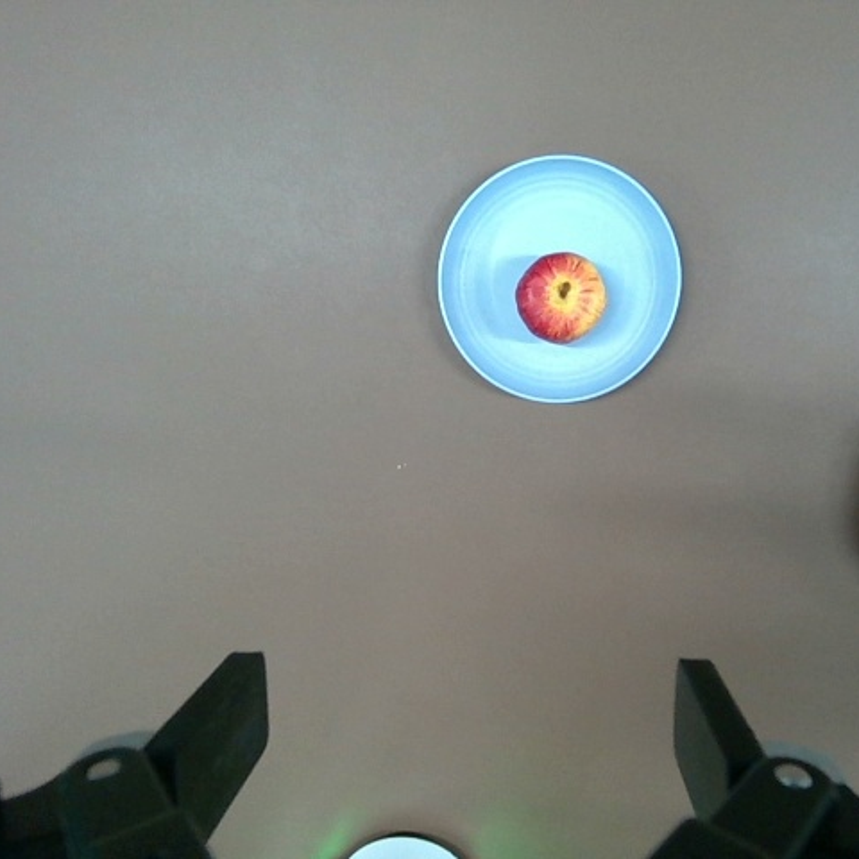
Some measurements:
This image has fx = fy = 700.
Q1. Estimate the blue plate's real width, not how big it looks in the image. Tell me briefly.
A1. Roughly 0.199 m.

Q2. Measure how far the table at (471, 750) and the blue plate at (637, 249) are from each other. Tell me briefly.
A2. roughly 0.499 m

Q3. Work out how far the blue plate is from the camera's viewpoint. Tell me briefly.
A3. Maybe 0.576 m.

